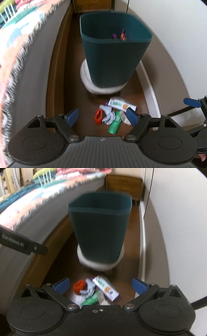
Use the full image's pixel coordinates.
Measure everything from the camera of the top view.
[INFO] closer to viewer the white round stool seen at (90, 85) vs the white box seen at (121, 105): white round stool
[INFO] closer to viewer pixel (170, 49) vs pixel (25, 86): pixel (25, 86)
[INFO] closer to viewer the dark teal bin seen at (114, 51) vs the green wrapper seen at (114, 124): dark teal bin
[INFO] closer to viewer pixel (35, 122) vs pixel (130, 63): pixel (35, 122)
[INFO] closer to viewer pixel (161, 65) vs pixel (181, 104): pixel (181, 104)
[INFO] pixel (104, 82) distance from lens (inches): 16.5
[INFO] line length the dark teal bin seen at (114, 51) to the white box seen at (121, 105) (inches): 15.5
